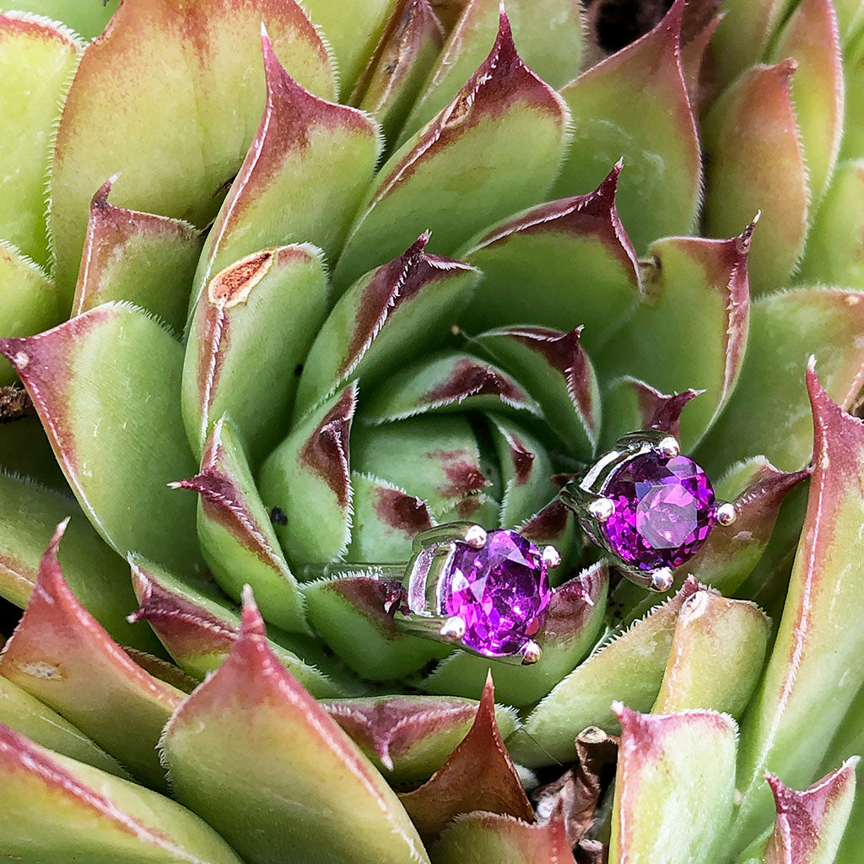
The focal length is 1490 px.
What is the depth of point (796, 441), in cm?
8.6
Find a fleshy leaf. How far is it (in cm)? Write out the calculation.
Pixel: (463, 165)
Endpoints: (336, 287), (546, 84)
Size in the image = √((546 − 336)² + (287 − 84)²) = 292 px
True size ≈ 1.6 cm
Depth = focal length × true size / size in the image = 1490 × 1.6 / 292 = 8.2 cm
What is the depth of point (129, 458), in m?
0.079
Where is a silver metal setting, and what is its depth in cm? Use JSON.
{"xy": [603, 507], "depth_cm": 8.0}
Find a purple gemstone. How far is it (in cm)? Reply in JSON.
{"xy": [498, 592], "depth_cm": 7.7}
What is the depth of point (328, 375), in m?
0.083
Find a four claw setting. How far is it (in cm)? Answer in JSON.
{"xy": [647, 507], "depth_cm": 8.0}
